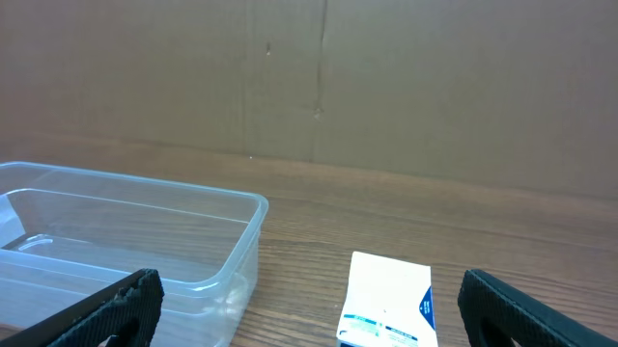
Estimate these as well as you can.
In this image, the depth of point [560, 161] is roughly 56.3 centimeters.
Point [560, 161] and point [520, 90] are 15.7 centimeters apart.
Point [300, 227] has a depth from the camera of 44.1 centimeters.
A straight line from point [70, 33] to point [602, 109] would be 100.3 centimeters long.
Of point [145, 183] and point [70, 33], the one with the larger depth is point [70, 33].
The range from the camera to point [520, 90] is 53.1 centimeters.
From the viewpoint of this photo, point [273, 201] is 50.0 centimeters away.
